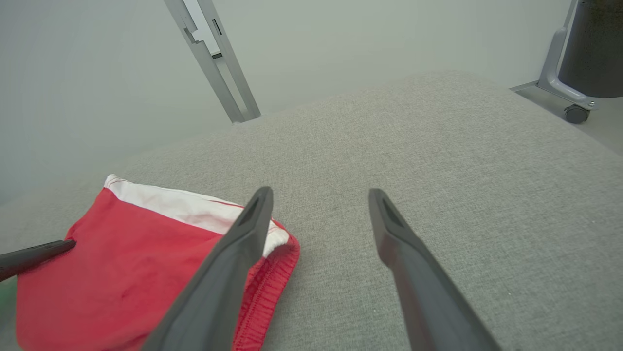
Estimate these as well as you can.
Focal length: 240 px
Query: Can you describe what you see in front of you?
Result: A speckled grey surface fills most of the view, with a red and white piece of fabric lying on its left side and a dark, slender object touching the fabric's left edge. Two grey gripper fingers reach in from the bottom. Behind the surface are a pale wall, a slotted metal strip at the upper left, and part of a metal-framed item with a dark caster or foot at the upper right.
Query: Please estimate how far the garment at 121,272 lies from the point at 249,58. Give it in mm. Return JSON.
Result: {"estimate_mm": 566}
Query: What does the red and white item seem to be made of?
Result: Soft fabric
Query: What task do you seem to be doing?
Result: Handling or folding cloth
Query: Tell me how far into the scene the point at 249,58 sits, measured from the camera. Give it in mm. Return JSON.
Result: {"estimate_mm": 622}
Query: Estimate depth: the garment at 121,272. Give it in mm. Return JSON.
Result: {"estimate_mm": 214}
